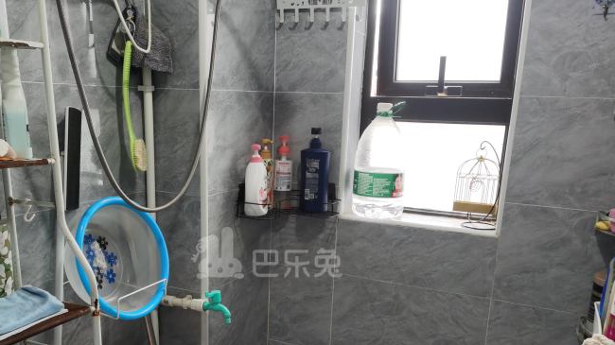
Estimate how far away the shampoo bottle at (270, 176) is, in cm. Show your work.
Edge pixels: (265, 138), (271, 208)
True size across the line of sight ≈ 23.3 cm
Size in the image = √((271 − 265)² + (208 − 138)²) = 70 px
Focal length ≈ 590 px
Distance = focal length × true size / size in the image = 590 × 23.3 / 70 = 196.4 cm
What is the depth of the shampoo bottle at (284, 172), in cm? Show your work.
Edge pixels: (284, 135), (282, 209)
True size across the line of sight ≈ 24.6 cm
Size in the image = √((284 − 282)² + (209 − 135)²) = 74 px
Distance = focal length × true size / size in the image = 590 × 24.6 / 74 = 196.1 cm
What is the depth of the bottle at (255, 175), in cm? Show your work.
Edge pixels: (257, 143), (255, 216)
True size across the line of sight ≈ 23.1 cm
Size in the image = √((257 − 255)² + (216 − 143)²) = 73 px
Distance = focal length × true size / size in the image = 590 × 23.1 / 73 = 186.7 cm
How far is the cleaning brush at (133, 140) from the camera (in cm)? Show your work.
Edge pixels: (124, 41), (141, 172)
True size across the line of sight ≈ 35.2 cm
Size in the image = √((141 − 124)² + (172 − 41)²) = 132 px
Distance = focal length × true size / size in the image = 590 × 35.2 / 132 = 157.3 cm
